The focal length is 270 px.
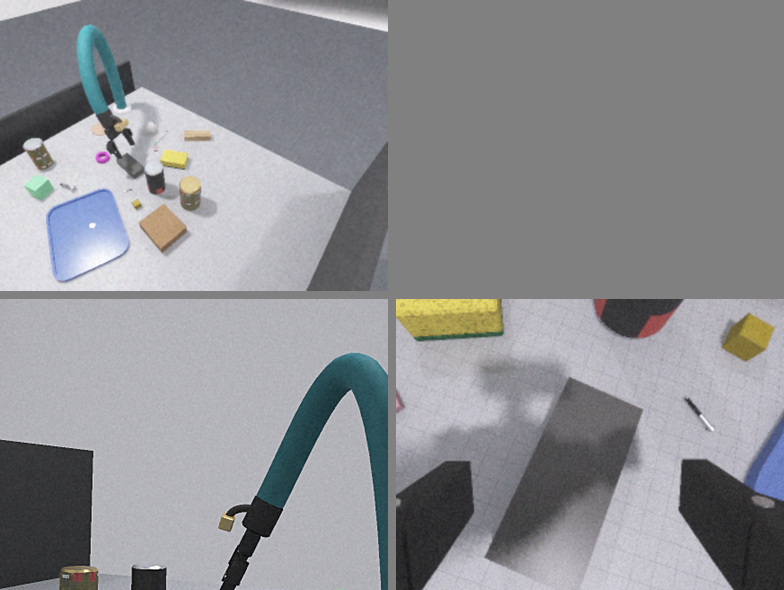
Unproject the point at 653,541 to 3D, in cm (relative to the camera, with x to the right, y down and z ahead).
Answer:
(4.2, 6.4, 19.9)

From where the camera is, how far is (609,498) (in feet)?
0.56

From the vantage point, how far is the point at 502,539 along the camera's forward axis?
156mm

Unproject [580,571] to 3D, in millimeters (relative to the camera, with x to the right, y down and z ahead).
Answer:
(-6, 69, 161)

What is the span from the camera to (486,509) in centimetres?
18.3

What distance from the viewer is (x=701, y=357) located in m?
0.23

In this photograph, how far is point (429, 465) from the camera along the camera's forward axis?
18.0 cm

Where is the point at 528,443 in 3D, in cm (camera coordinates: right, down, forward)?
(-4.5, -0.1, 19.3)

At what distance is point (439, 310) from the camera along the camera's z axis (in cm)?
16.0

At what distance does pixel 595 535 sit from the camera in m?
0.17

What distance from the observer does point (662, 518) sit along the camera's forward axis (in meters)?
0.20

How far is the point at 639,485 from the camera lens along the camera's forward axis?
0.20m
